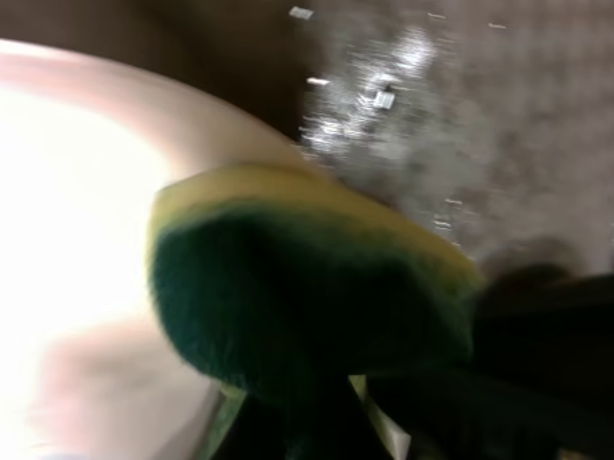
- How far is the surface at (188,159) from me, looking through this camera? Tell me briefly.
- I'd say 3.5 in.
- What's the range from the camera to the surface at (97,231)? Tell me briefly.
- Estimated at 3.4 in.
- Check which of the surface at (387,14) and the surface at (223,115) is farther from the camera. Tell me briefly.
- It's the surface at (387,14).
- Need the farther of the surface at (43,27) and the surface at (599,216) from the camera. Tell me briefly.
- The surface at (599,216) is the more distant one.
